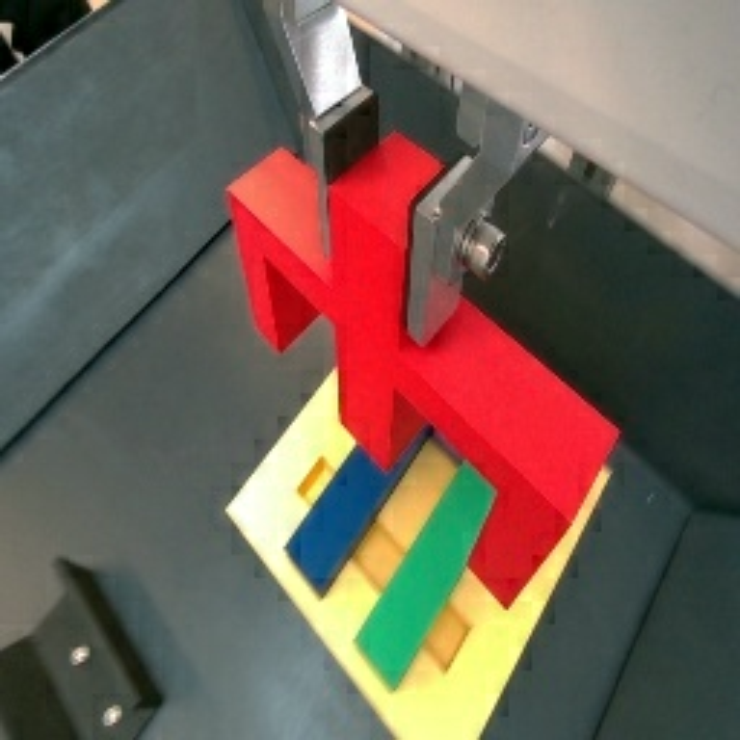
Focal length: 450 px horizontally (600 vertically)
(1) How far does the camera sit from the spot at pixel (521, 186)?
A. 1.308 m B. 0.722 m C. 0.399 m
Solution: C
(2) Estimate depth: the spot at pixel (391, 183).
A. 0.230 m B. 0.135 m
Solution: B
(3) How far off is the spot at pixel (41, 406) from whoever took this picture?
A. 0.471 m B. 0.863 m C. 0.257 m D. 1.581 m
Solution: A
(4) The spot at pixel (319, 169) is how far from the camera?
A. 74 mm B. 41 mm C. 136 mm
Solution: C
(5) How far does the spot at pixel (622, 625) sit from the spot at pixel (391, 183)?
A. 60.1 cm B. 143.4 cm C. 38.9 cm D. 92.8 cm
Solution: C
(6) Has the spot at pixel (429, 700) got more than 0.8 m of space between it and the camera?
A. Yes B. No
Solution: B
